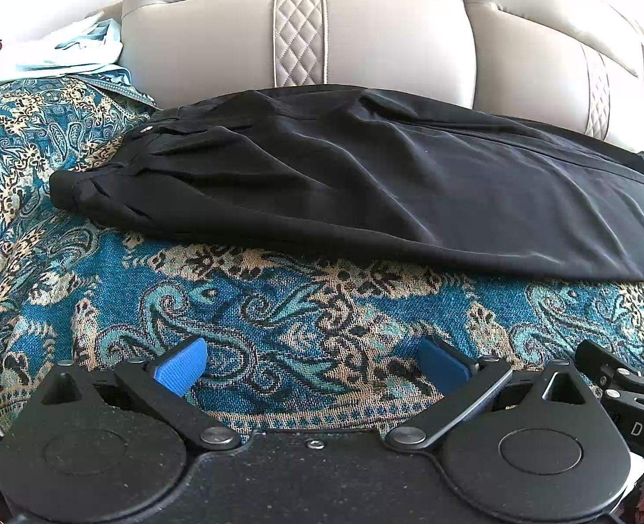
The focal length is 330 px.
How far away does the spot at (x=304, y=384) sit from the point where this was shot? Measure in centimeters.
The camera is 13.4 cm from the spot at (x=304, y=384).

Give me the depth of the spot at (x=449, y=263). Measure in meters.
Close to 0.175 m.

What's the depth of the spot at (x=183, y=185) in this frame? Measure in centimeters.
Its depth is about 21.8 cm.

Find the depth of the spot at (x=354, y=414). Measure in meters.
Estimated at 0.124 m.

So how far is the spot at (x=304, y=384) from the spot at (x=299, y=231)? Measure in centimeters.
The distance is about 8.8 cm.

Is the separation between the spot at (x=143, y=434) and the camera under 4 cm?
No.

